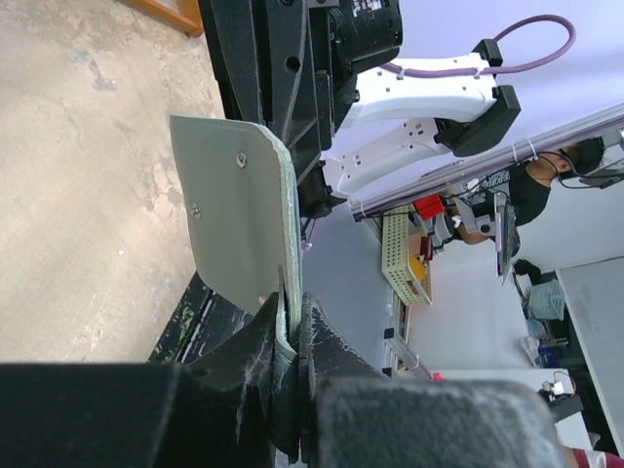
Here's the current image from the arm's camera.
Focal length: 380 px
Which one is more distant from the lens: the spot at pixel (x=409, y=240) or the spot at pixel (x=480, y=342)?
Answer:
The spot at pixel (x=480, y=342)
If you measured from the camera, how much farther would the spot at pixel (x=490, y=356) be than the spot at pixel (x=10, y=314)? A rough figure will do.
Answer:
245 cm
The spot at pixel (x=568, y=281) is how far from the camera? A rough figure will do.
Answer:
314 cm
